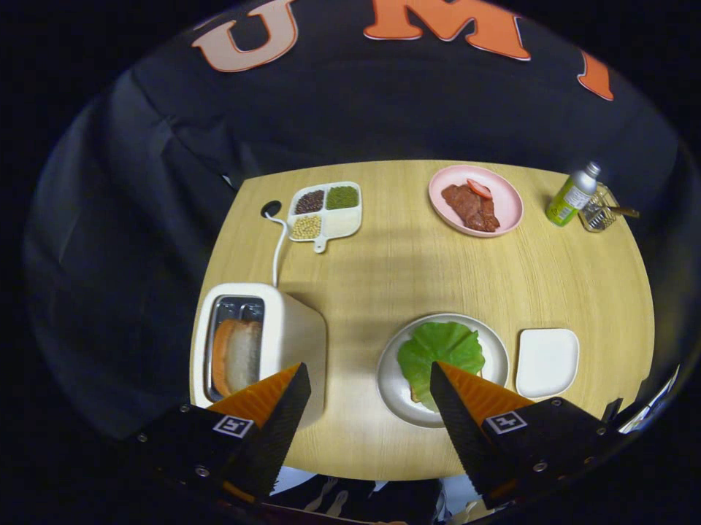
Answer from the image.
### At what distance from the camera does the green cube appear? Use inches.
I can't spot any green cube.

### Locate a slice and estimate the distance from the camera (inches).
(239, 356), 7.2 in

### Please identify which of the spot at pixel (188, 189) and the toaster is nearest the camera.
The toaster, it seems.

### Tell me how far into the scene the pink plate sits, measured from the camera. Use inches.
It's about 16.9 in away.

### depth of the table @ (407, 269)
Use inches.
I'd say 16.3 in.

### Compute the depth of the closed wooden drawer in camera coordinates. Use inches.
This photo doesn't show any closed wooden drawer.

